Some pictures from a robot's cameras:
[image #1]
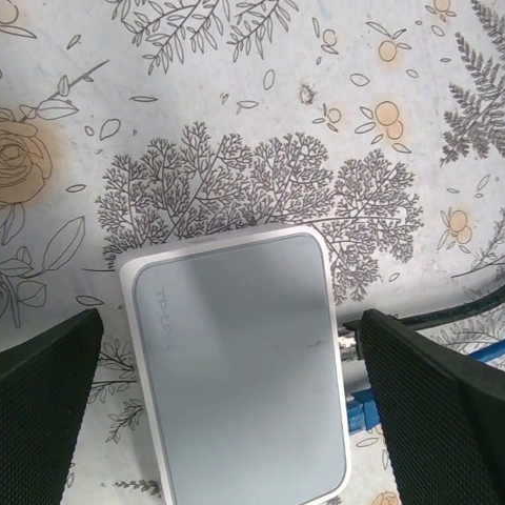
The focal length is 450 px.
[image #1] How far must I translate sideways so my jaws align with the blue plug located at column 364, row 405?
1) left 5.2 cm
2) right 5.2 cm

2)

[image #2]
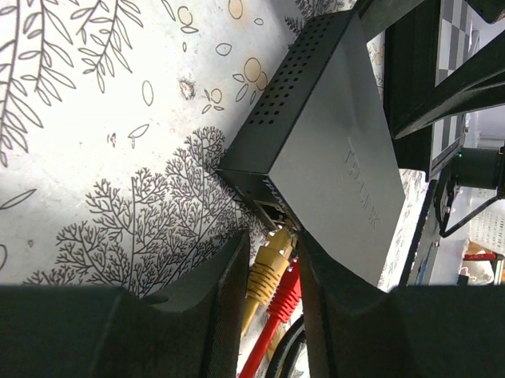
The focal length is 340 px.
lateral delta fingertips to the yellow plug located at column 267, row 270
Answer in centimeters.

Left 0.2 cm

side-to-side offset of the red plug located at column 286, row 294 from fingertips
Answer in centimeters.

Right 0.6 cm

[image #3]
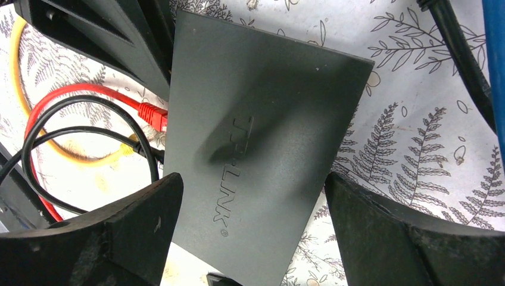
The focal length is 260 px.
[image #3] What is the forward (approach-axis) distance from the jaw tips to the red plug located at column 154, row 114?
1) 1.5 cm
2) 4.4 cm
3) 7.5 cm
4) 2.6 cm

2)

